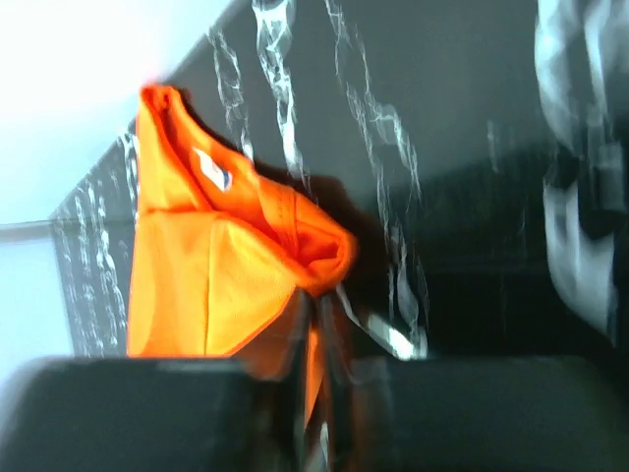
Is the surface at (399, 176) at less than 3.9 in from the camera?
no
How far apart, point to point, are the surface at (260, 119) and the surface at (186, 106)? Round it.
3 in
Between the surface at (291, 166) and the surface at (399, 176), how far is it? Round it.
2 in
Of the surface at (186, 106) and the surface at (260, 119), which is a longer way from the camera?
the surface at (186, 106)
distance from camera to the surface at (324, 222)? Round it.
6 in
Can you tell how far the surface at (560, 232) is from the camera? Round it.
4 in
What's the camera depth reading for the surface at (92, 71)? Round it.
9 in
What's the as-the-crow-flies distance from the surface at (324, 222) to the surface at (92, 71)? Round it.
8 in
